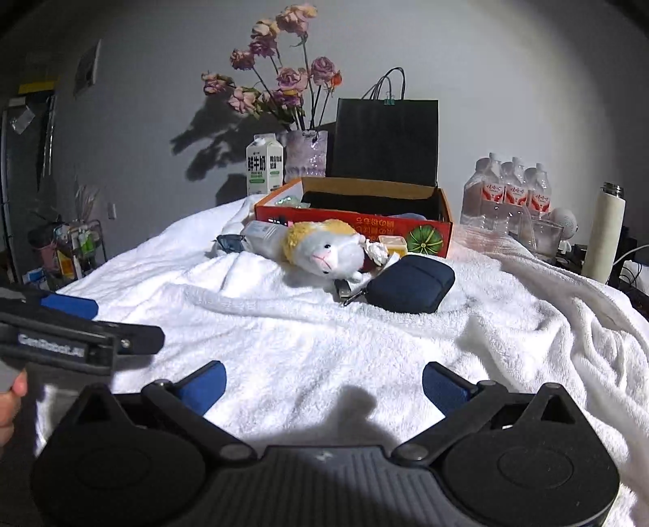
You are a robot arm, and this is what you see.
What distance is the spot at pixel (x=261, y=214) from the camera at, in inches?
roughly 19.2 inches
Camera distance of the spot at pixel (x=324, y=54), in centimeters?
roughly 64.9 centimeters
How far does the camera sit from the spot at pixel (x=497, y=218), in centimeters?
roughly 64.3 centimeters
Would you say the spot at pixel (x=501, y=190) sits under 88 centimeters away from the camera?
yes
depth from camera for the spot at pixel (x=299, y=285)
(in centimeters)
roughly 34.5 centimeters
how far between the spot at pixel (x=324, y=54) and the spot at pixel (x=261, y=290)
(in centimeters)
roughly 72.9 centimeters
